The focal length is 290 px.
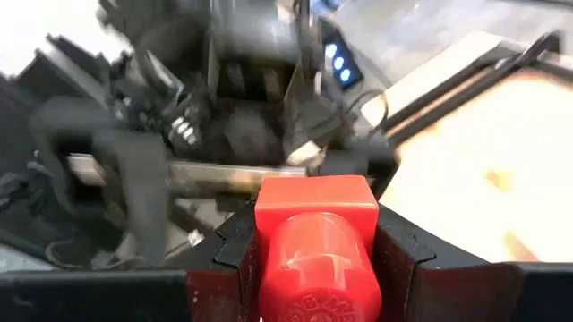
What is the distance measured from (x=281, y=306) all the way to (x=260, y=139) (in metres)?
0.10

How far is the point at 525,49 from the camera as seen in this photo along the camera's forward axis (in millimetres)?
540

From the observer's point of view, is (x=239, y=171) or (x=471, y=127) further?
(x=471, y=127)

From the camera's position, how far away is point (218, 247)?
0.217 ft

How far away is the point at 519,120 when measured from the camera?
0.48 meters

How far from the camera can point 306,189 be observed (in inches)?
3.40

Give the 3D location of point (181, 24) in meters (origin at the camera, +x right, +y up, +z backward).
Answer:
(-0.062, 0.081, -0.174)

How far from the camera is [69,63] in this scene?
312.2 cm

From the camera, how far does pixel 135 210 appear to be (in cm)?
12.0

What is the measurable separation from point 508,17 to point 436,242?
7.826 ft

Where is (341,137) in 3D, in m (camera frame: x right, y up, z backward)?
(0.032, 0.013, -0.164)

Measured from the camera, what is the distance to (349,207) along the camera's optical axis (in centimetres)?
7.7

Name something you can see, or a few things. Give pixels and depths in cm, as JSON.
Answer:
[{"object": "red block", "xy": [315, 241], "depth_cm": 6.8}]

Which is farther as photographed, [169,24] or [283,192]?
[169,24]

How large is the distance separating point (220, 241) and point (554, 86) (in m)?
0.64

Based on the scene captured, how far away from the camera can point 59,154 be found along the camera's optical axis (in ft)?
0.43

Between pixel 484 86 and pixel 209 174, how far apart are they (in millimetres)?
610

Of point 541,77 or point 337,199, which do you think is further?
point 541,77
